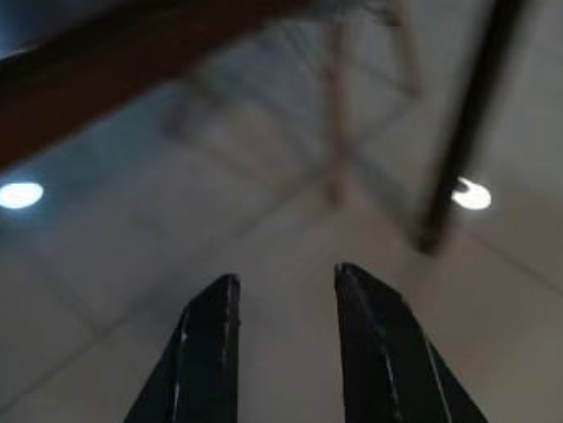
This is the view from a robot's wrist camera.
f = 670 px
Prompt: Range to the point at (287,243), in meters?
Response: About 1.066 meters.

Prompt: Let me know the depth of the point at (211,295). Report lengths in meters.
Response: Its depth is about 0.108 meters.

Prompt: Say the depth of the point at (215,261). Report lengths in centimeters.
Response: Looks like 103.6 centimeters.

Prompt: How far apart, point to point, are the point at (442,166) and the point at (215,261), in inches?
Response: Estimated: 14.4 inches.

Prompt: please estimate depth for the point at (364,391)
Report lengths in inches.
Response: About 3.4 inches from the camera.

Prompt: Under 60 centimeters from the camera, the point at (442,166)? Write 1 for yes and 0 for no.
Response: 0

